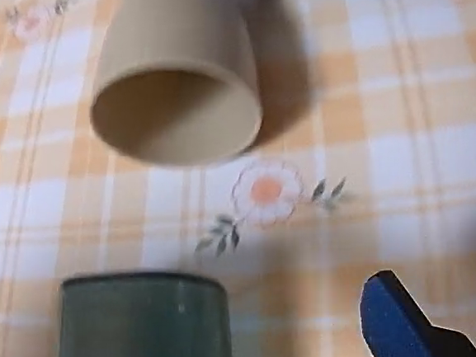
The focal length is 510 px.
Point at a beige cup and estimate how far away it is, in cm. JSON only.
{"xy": [176, 98], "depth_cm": 25.0}
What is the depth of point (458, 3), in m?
0.22
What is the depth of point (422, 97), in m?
0.21
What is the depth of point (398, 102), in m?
0.21
